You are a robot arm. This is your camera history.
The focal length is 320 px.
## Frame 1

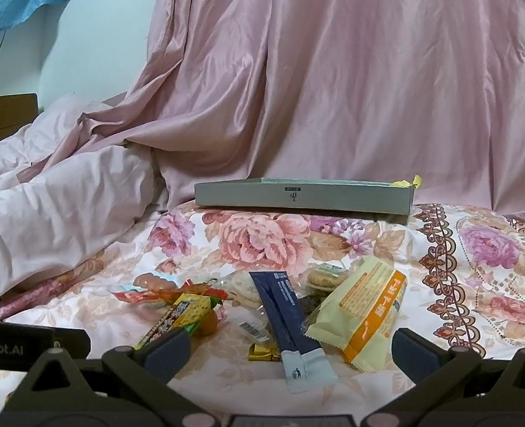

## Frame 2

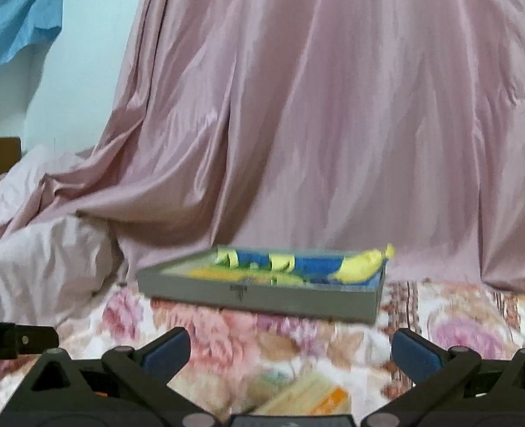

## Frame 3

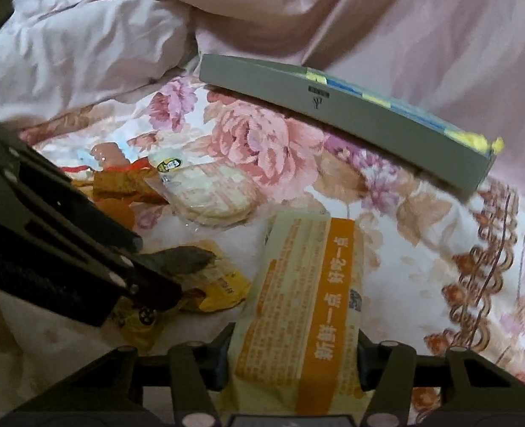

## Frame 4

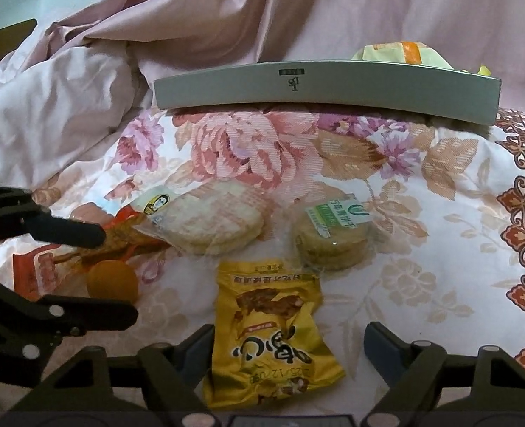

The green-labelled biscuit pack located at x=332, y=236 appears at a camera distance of 18.0 cm.
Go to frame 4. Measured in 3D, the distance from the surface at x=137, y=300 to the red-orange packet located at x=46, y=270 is 9.1 cm.
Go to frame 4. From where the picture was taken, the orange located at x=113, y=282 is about 18.1 cm away.
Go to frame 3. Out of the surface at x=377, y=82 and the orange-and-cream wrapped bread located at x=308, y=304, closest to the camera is the orange-and-cream wrapped bread located at x=308, y=304.
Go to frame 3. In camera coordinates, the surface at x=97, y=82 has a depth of 38.9 cm.
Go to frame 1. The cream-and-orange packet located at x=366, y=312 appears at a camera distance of 24.2 cm.
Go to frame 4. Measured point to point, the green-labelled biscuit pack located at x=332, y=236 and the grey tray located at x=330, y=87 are 12.7 cm apart.
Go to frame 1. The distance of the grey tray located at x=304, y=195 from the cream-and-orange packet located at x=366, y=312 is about 22.4 cm.
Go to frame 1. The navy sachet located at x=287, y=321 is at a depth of 27.4 cm.
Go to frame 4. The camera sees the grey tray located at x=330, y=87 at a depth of 23.4 cm.
